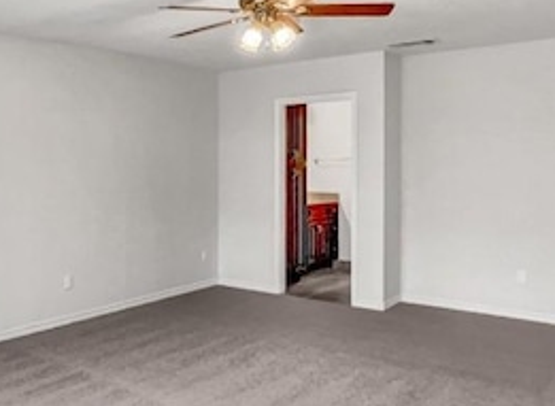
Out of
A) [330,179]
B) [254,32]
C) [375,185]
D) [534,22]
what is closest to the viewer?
[254,32]

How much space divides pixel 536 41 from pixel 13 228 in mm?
4694

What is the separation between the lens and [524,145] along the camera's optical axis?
19.8 ft

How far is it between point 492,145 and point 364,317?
1.93 m

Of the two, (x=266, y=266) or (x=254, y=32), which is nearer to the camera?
(x=254, y=32)

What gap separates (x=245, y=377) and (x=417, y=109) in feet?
11.5

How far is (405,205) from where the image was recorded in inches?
260

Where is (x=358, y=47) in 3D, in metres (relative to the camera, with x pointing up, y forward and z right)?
(1.37, 5.87, 0.64)

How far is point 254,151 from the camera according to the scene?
6.88 metres

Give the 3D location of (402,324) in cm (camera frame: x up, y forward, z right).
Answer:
(-107, 569, 101)

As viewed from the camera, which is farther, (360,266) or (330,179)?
(330,179)

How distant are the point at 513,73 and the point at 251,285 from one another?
10.4ft

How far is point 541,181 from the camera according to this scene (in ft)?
19.7

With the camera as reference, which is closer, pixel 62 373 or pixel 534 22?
pixel 62 373

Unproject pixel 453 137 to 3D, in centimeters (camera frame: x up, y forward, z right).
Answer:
(59, 633, 154)

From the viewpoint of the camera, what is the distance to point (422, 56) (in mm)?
6448

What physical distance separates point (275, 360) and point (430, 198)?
8.93ft

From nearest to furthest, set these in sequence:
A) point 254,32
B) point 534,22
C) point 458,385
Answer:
point 254,32 < point 458,385 < point 534,22

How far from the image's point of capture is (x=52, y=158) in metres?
4.98

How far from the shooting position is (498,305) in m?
6.20

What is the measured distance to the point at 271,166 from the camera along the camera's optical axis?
6.78 meters

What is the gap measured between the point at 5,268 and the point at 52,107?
1449 mm

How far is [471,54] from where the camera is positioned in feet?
20.4
